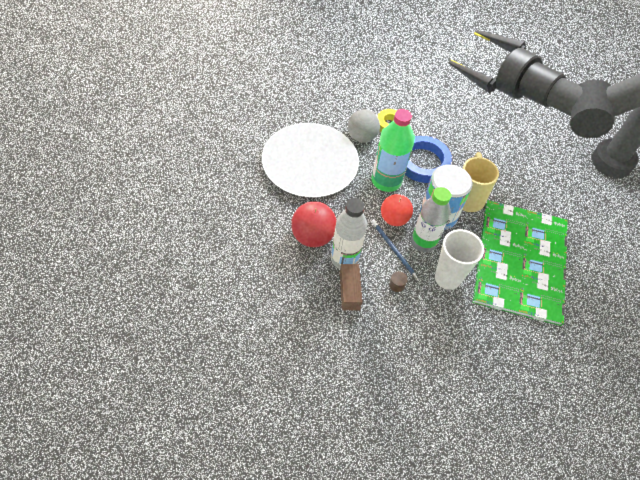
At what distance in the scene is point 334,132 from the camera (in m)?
1.24

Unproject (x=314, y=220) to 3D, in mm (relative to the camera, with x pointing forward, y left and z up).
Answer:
(1045, 10, 34)

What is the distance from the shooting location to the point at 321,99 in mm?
1316

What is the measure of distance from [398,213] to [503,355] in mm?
307

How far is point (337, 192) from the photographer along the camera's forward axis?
1177mm

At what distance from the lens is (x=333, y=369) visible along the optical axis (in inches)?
38.37

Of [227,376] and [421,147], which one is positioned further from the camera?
[421,147]

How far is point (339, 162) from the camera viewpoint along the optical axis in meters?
1.21

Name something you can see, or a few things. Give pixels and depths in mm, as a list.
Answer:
- ball (363,125): 1202 mm
- bottle (393,152): 1092 mm

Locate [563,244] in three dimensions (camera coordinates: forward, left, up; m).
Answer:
(1.131, -0.460, -0.009)

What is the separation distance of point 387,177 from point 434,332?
0.31 meters

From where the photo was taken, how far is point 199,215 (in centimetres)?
112.4

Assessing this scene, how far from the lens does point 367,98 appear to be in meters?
1.33

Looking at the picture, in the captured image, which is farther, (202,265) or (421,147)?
(421,147)

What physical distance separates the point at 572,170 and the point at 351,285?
57.0 centimetres

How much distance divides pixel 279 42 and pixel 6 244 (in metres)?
0.75

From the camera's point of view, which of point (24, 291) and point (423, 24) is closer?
point (24, 291)

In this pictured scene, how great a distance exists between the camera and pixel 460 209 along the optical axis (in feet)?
3.61
